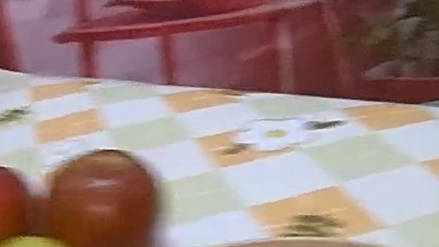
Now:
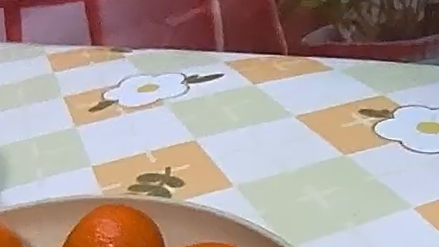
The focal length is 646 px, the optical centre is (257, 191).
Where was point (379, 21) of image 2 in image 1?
[435, 56]
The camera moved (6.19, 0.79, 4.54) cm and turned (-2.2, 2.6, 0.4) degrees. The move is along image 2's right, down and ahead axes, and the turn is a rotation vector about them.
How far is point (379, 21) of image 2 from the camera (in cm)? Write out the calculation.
Match in image 1: (435, 56)
Lens distortion: too large to triangulate
Depth by eye ≈ 110.6 cm
